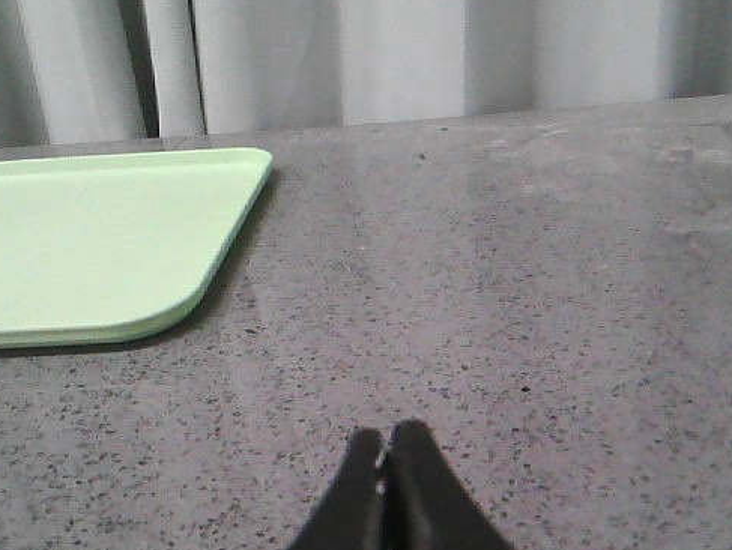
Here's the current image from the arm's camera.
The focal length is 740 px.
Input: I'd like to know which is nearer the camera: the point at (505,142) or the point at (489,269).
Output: The point at (489,269)
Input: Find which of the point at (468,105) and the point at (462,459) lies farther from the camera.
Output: The point at (468,105)
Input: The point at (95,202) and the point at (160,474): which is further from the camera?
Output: The point at (95,202)
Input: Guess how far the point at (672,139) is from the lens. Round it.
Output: 21 inches
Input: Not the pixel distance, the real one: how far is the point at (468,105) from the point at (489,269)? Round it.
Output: 13 inches
